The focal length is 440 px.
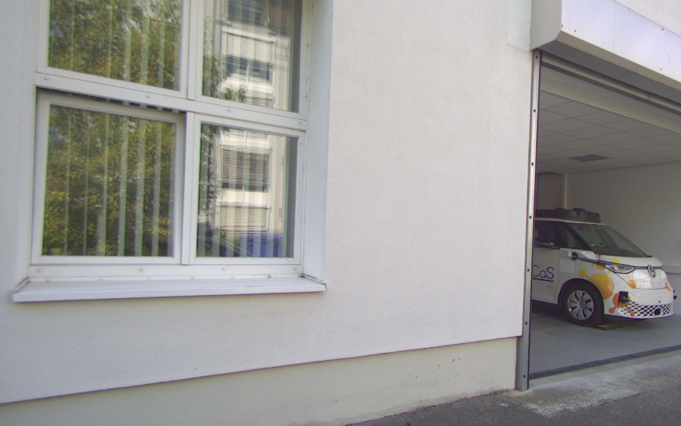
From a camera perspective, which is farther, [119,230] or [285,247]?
[285,247]

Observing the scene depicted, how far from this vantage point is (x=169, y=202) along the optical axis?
10.3 ft

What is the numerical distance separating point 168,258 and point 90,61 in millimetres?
1294

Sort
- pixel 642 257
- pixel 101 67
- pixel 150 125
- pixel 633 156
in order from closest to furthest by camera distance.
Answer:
pixel 101 67 < pixel 150 125 < pixel 642 257 < pixel 633 156

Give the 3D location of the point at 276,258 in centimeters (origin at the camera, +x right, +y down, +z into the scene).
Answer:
(-50, 35, 345)

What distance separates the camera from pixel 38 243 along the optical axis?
277 cm

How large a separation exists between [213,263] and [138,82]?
1269mm

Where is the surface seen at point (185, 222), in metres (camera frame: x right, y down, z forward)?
(-1.09, 0.07, 3.15)

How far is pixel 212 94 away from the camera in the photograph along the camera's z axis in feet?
10.6

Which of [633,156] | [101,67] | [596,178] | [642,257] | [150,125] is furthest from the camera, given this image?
[596,178]

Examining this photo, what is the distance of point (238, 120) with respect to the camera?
367 centimetres

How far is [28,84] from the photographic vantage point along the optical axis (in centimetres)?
282

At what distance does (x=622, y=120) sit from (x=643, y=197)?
3.60m

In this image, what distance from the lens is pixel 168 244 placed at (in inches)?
121

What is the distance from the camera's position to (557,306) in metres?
8.24

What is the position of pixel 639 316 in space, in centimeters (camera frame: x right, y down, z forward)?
(551, 184, 766)

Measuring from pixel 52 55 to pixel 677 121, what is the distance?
306 inches

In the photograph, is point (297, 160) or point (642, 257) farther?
point (642, 257)

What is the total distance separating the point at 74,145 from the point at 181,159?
210 inches

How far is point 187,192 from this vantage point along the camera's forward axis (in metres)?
3.15

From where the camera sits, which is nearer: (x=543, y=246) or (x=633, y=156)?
(x=543, y=246)

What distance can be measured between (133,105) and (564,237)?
9087mm

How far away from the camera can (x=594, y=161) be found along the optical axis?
9.58m
